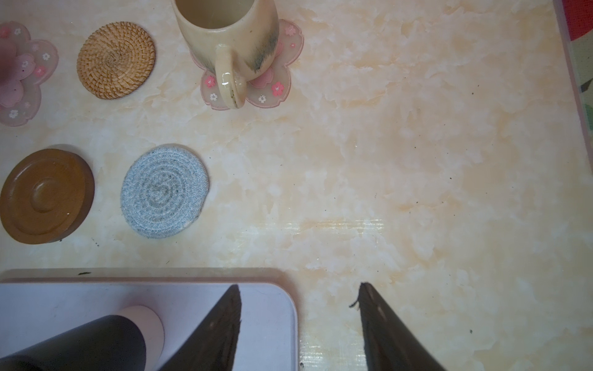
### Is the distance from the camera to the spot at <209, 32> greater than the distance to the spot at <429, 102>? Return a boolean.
false

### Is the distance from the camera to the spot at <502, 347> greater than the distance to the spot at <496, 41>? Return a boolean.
false

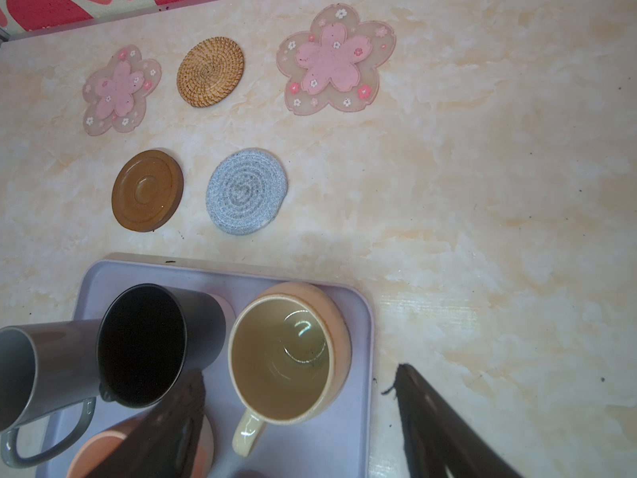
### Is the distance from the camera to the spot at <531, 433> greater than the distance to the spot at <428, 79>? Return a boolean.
false

